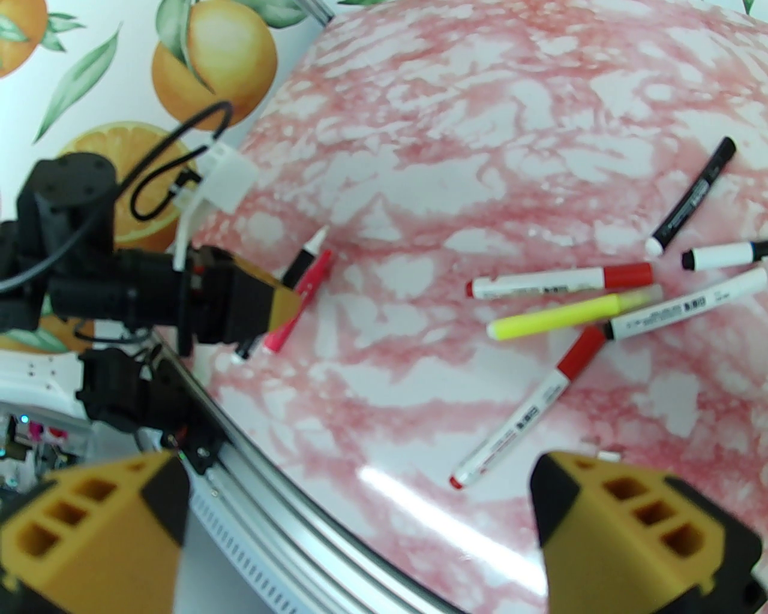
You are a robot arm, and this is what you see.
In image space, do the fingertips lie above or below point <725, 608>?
above

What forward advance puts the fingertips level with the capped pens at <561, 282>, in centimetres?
about 17.1cm

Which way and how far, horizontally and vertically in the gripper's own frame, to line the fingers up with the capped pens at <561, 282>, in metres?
0.137m to the right; 0.027m down

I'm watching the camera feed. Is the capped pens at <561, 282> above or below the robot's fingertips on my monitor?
above

